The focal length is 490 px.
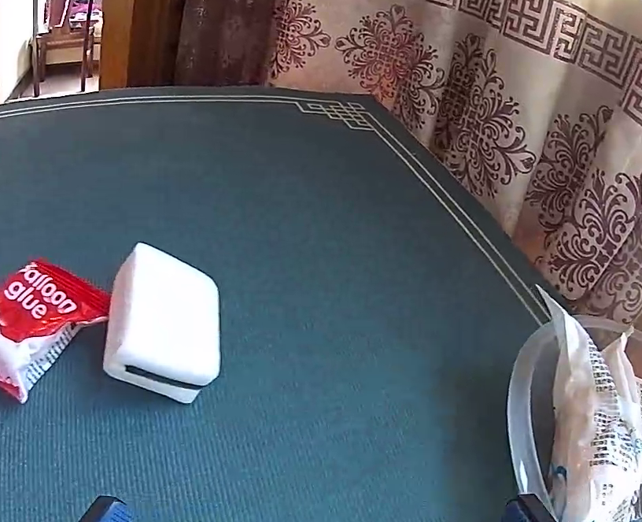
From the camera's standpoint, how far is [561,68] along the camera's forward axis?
13.09 inches

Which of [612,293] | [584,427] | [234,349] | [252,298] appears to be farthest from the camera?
[612,293]

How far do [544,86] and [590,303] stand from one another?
6.92 inches

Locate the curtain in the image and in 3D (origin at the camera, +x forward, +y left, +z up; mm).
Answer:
[553,87], at (343, -183, 149)

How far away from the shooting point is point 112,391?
20.1 cm

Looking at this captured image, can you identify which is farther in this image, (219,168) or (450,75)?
(450,75)

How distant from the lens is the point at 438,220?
1.272 feet

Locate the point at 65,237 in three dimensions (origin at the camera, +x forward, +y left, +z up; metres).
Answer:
(0.276, 0.159, 0.021)

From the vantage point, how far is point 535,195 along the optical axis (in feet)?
1.398

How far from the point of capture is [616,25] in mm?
317

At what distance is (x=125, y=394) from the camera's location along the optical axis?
20.2 cm

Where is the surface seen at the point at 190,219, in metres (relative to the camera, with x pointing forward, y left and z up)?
(0.314, 0.086, 0.030)

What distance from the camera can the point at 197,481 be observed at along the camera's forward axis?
0.178m

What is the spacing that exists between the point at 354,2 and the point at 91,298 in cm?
55.3

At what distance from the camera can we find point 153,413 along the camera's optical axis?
0.198 meters

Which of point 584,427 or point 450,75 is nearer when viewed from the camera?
point 584,427

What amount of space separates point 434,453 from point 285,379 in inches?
3.21

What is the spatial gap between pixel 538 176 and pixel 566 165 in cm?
3.1

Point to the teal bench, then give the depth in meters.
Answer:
(317, 283), 0.292 meters
